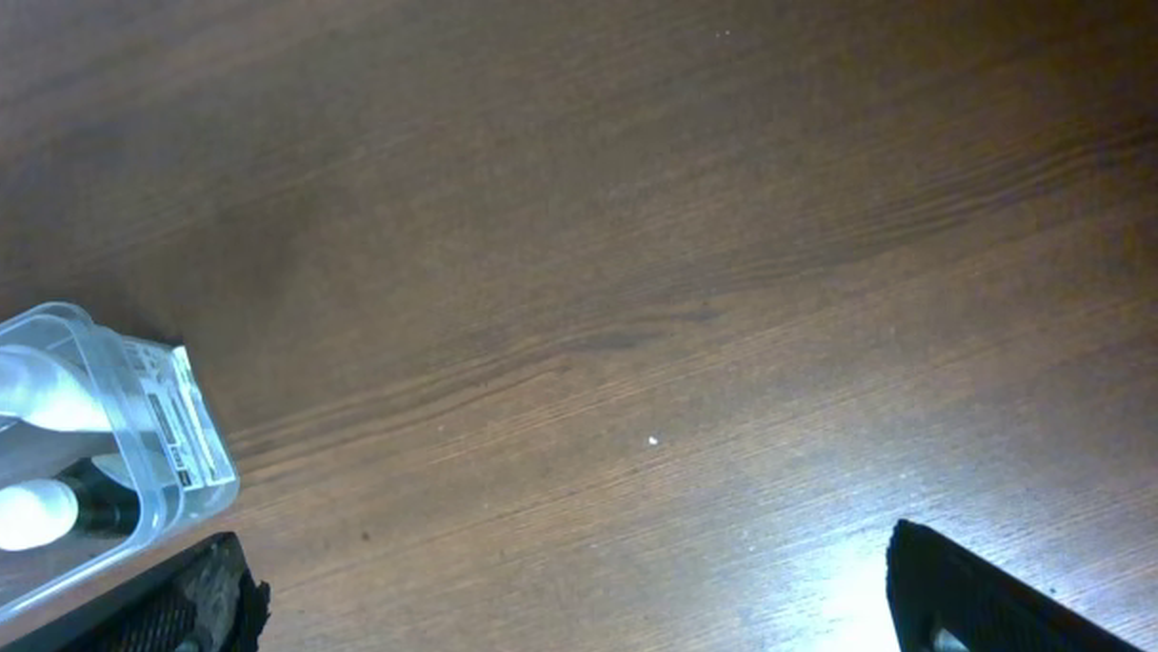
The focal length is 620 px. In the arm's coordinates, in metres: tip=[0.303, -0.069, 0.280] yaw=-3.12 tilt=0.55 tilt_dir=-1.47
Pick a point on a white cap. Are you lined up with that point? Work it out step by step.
White cap: at (29, 513)
Where the gripper would land: (566, 455)
Error right in the picture: about -0.245 m
Error up in the picture: about -0.024 m
Picture right, in the arm's axes = (cos(yaw), sin(yaw)) = (cos(-3.12), sin(-3.12)) = (-1.000, -0.022)
Picture up, in the arm's axes = (-sin(yaw), cos(yaw)) = (0.022, -1.000)
Move = error right * picture right + error up * picture up = -0.245 * (-1.000, -0.022) + (-0.024) * (0.022, -1.000) = (0.244, 0.029) m
Goal = tip + move = (0.303, -0.069) + (0.244, 0.029) = (0.547, -0.040) m
Length of the move = sqrt(0.244^2 + 0.029^2) = 0.246 m
Lined up (within 0.02 m)? 0.246 >= 0.02, so no
